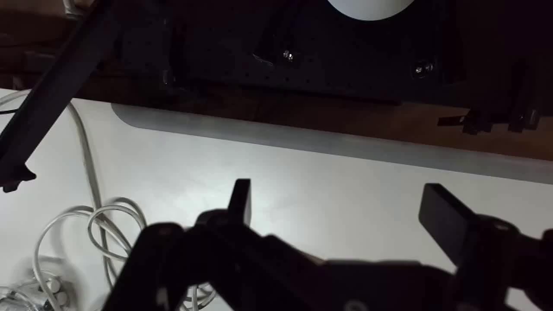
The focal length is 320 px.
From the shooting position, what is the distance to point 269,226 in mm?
525

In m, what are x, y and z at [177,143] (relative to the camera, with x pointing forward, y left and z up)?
(0.520, 0.165, 0.023)

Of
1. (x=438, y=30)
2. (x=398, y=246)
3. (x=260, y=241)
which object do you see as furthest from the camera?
(x=398, y=246)

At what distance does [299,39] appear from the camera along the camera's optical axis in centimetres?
49.1

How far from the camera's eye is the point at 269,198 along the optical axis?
519 millimetres

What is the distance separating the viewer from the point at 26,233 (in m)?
0.559

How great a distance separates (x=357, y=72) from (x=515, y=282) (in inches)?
16.37

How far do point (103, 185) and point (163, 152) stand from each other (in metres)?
0.123

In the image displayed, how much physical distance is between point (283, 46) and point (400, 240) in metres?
0.361

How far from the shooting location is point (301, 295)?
0.247 ft

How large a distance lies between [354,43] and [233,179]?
0.934ft

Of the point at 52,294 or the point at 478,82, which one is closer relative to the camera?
the point at 478,82

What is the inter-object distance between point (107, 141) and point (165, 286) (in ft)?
1.689

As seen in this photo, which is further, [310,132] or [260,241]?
[310,132]

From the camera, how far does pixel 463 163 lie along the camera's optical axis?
1.610 ft

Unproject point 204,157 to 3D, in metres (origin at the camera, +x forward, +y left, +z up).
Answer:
(0.519, 0.121, 0.000)

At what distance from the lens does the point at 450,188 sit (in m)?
0.496

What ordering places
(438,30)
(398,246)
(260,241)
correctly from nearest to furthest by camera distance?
(260,241)
(438,30)
(398,246)

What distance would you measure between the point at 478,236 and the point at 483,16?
48.1 centimetres

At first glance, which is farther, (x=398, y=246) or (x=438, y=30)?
(x=398, y=246)

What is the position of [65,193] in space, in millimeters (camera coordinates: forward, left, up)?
(544, 365, -62)

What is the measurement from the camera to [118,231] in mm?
547

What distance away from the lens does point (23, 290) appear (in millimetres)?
525
